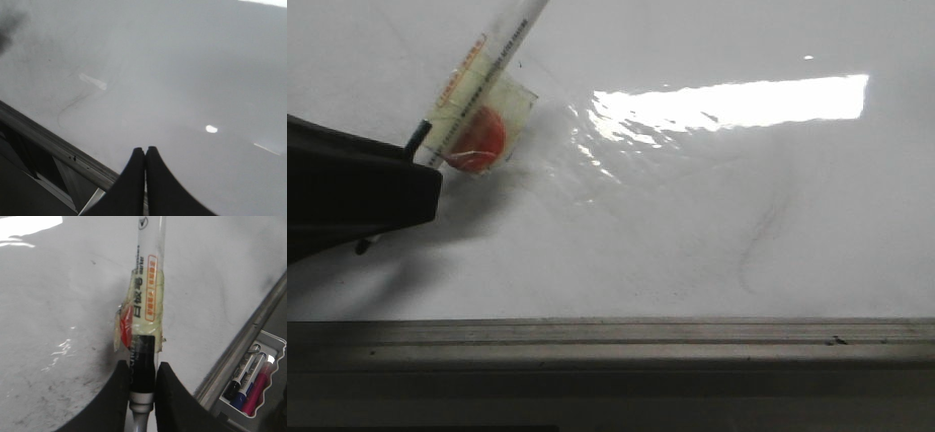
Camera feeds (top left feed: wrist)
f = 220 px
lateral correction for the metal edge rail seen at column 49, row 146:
left
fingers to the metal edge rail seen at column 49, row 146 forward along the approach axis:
10.2 cm
